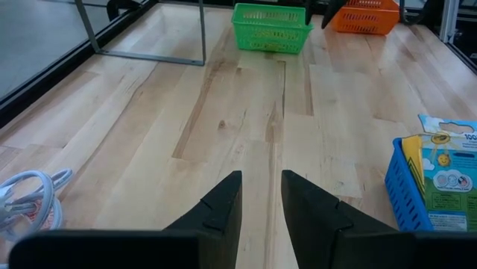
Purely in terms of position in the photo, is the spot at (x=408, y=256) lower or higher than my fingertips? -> lower
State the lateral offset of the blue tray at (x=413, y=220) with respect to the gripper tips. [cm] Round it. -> 14 cm right
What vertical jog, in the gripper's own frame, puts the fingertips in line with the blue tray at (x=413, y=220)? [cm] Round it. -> 8 cm down
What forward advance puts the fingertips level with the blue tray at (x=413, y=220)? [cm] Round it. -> 7 cm
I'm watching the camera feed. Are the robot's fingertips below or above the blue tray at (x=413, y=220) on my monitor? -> above
